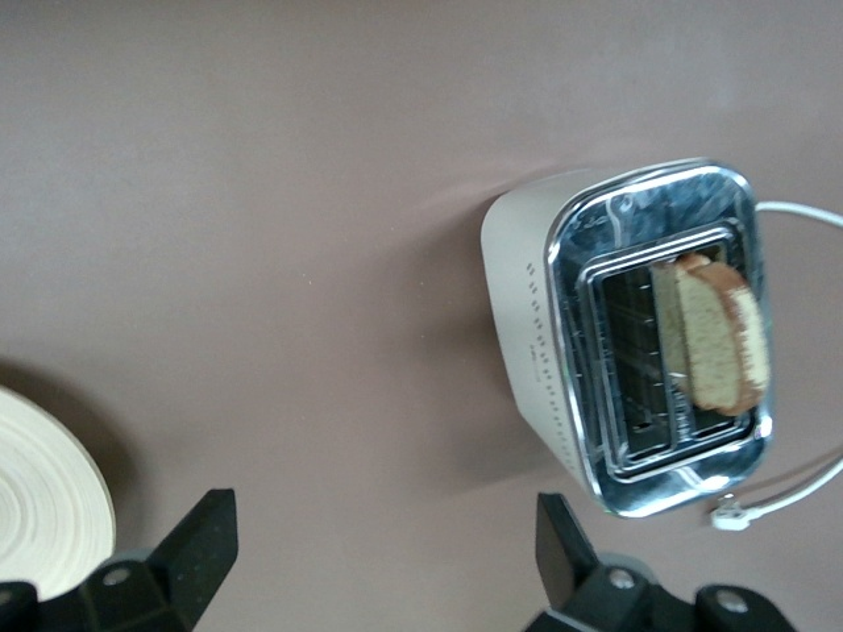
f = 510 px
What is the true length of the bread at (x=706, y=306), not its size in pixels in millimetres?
105 mm
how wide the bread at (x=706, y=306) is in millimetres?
65 mm
